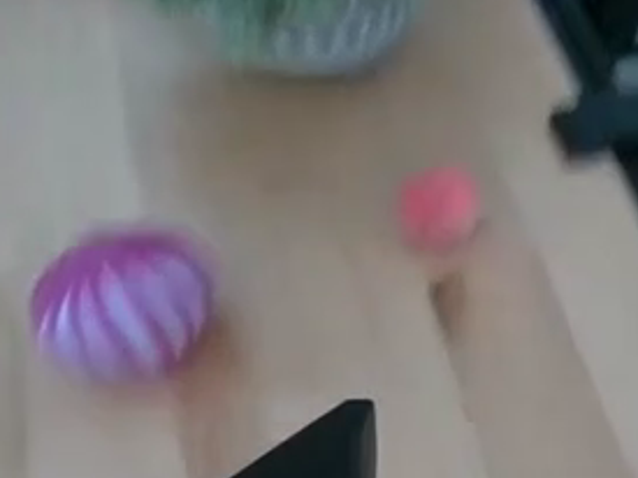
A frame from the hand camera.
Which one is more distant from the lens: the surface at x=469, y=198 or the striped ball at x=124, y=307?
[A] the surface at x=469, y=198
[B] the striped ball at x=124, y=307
[A]
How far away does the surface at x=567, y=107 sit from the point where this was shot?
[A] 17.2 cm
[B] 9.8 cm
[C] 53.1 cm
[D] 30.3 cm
[D]
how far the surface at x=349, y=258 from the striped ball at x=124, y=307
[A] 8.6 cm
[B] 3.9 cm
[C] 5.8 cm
[A]
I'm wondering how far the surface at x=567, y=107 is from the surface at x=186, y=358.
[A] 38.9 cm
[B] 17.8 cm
[B]
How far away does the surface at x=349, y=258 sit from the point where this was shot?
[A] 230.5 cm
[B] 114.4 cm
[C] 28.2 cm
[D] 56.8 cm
[C]
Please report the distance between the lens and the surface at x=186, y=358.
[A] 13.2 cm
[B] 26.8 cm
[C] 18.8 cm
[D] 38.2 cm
[B]
